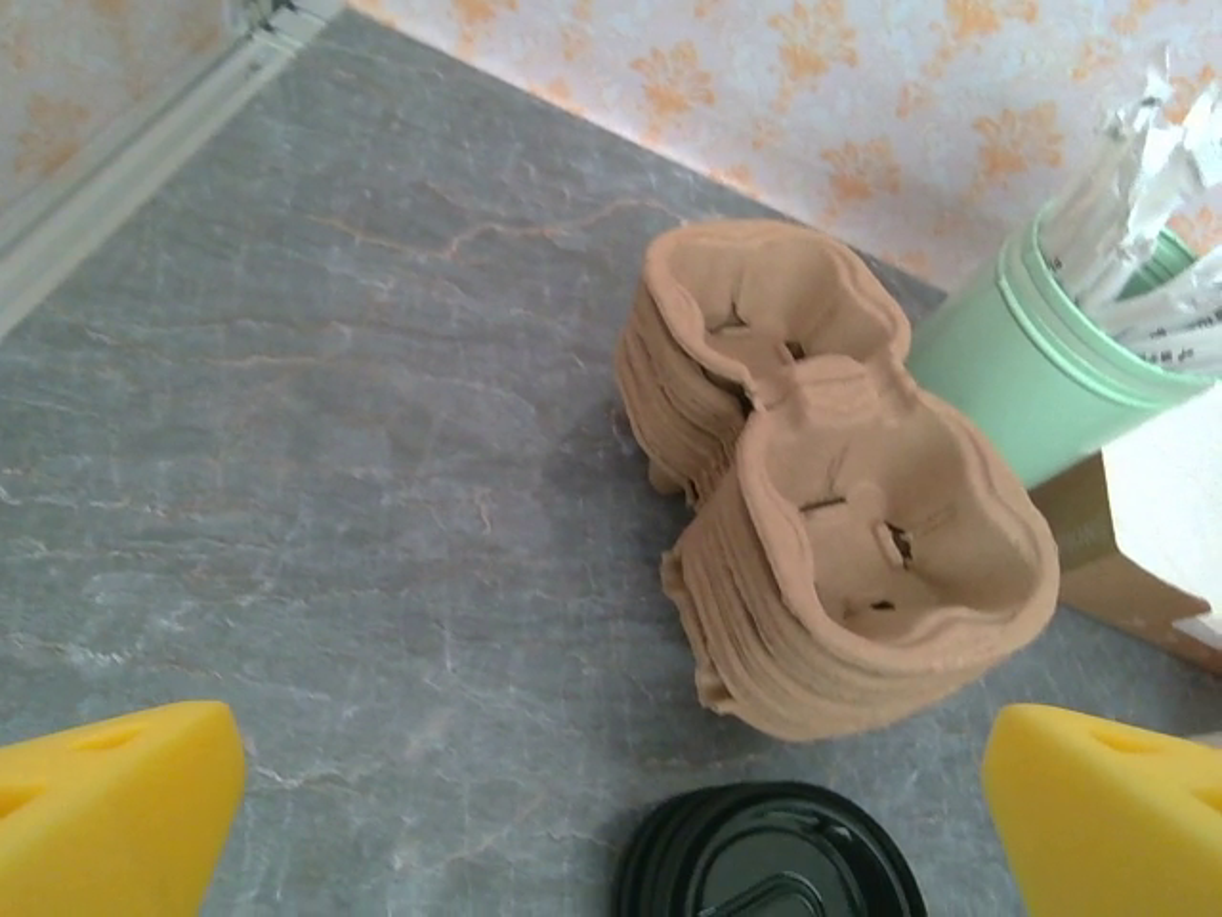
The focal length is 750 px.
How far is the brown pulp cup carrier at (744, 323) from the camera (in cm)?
34.0
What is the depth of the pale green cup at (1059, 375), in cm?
32.9
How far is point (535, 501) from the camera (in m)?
0.364
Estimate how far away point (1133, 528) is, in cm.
40.3
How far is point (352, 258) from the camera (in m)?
0.402
